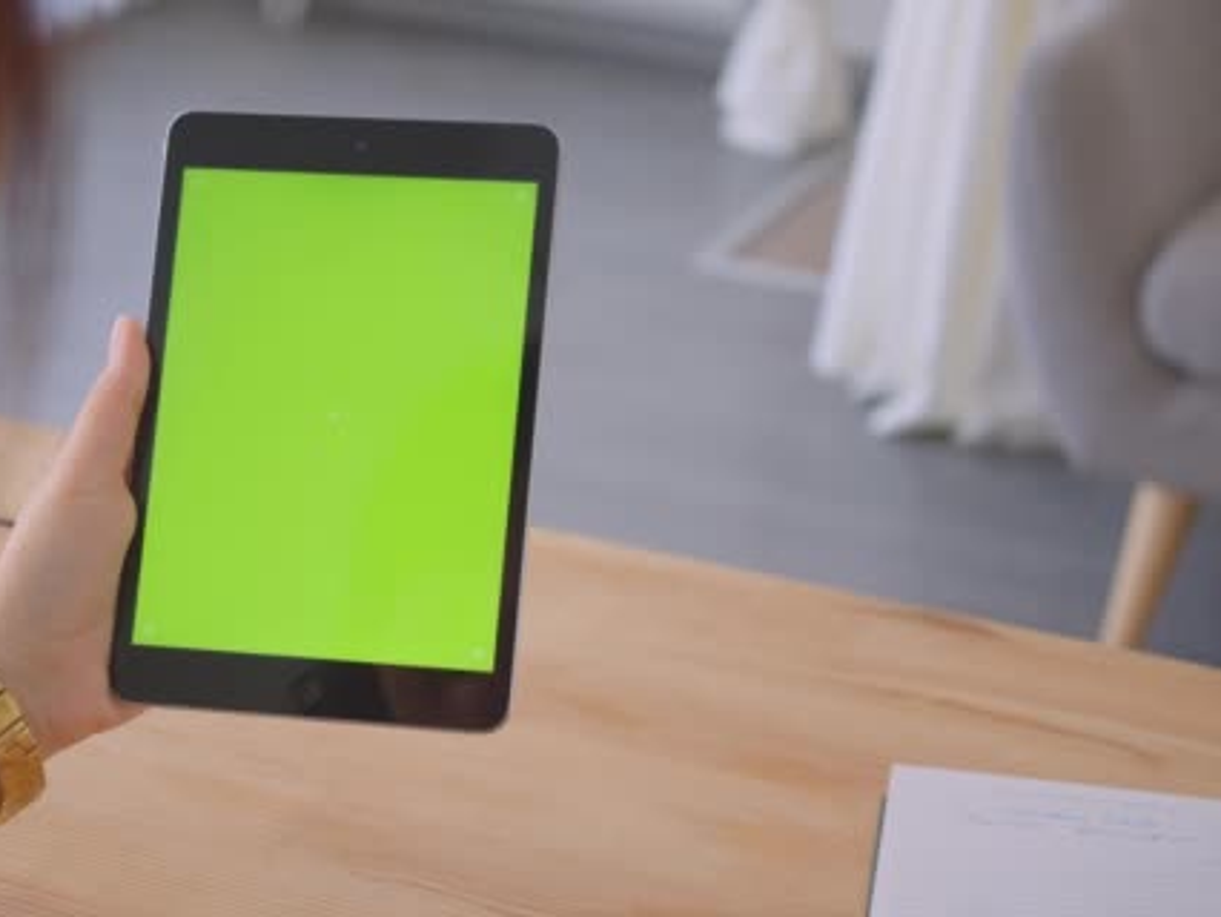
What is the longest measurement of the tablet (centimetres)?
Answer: Around 20.2 centimetres
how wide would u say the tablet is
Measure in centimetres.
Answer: Around 13.0 centimetres
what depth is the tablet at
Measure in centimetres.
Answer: Around 104.0 centimetres
